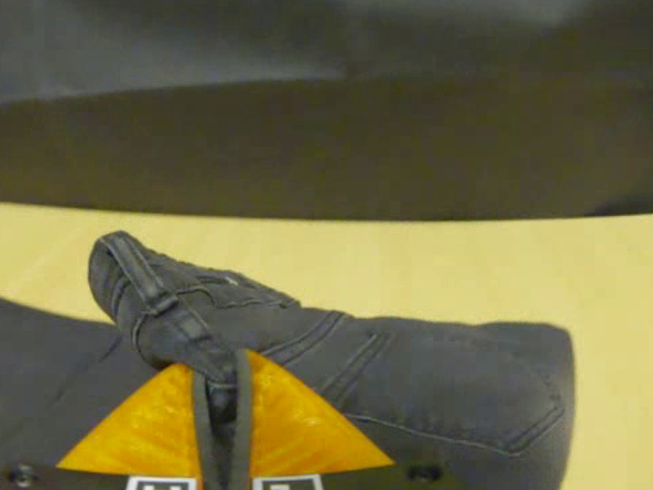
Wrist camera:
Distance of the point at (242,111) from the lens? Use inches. Estimated at 17.0 inches.
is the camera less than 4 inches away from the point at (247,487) yes
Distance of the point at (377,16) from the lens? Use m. It's 0.356 meters away.
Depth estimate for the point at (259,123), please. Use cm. The point at (259,123) sits about 44.2 centimeters away.
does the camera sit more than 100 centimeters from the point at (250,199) no
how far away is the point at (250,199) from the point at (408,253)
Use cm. Straight line: 20.2 centimeters.
